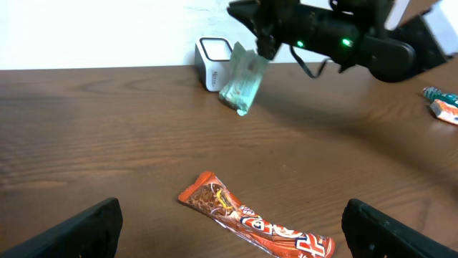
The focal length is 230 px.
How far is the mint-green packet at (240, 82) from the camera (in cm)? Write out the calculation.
Actual size ≈ 11.7 cm
Edges: (232, 107), (252, 50)
Apparent size = √((252 - 232)² + (107 - 50)²) = 60 px
Distance from the camera = focal length · actual size / apparent size = 230 · 11.7 / 60 = 44.9 cm
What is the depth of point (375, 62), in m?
0.27
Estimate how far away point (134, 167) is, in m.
0.32
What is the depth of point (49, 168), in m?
0.30
